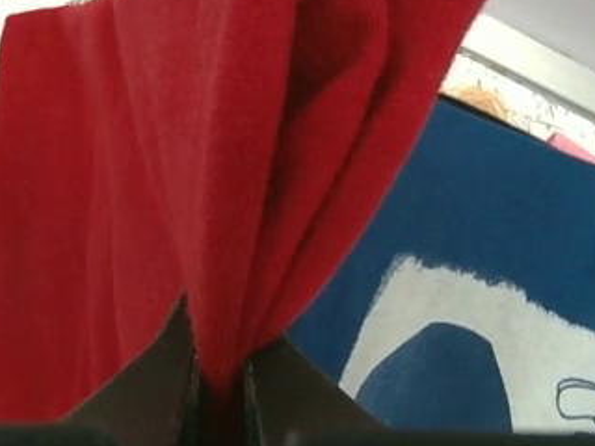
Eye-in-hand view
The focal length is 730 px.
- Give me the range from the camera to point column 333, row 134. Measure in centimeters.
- 10.8 centimeters
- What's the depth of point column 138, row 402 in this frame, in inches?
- 3.3 inches
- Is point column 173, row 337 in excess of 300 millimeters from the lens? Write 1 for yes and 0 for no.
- 0
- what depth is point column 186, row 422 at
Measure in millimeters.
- 78 millimeters
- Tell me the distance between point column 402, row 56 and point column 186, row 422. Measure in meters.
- 0.066 meters
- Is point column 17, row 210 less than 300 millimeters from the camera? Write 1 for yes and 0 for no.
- 1
